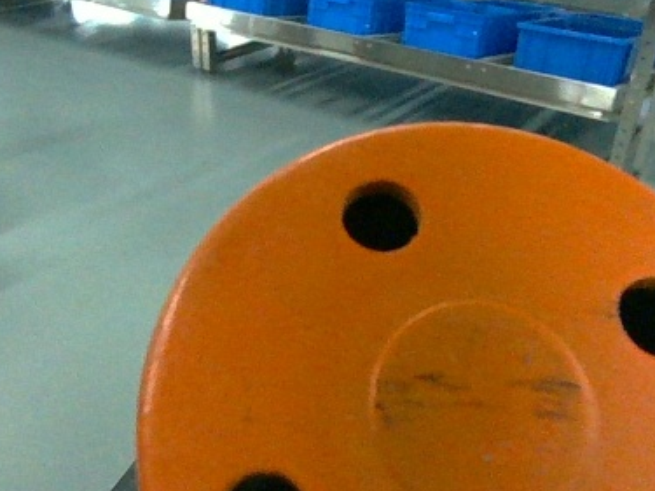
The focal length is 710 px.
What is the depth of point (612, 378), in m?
0.076
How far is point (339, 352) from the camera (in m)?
0.078
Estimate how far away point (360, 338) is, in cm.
7.9
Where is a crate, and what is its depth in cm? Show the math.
Position in the image: (587, 56)
Endpoints: (519, 37), (635, 54)
Apparent size = √((635 - 519)² + (54 - 37)²) = 117 px
Actual size ≈ 36.8 cm
Distance = focal length · actual size / apparent size = 710 · 36.8 / 117 = 223.3 cm
